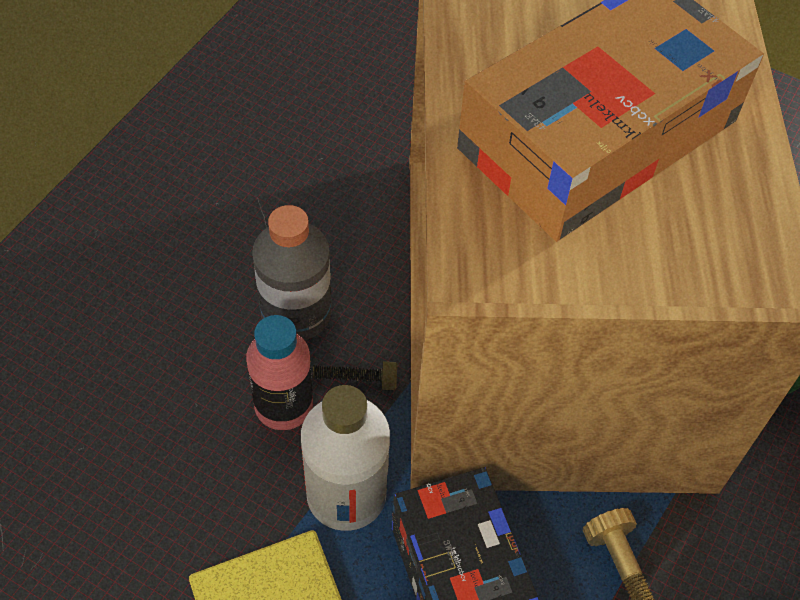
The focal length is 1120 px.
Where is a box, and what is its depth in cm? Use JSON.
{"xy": [603, 105], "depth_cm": 66.0}
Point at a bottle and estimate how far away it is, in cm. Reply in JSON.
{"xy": [345, 459], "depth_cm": 75.1}
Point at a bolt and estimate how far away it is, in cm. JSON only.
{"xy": [348, 373], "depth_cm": 89.8}
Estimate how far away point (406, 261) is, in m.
0.978
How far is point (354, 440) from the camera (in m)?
0.746
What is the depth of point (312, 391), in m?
0.884
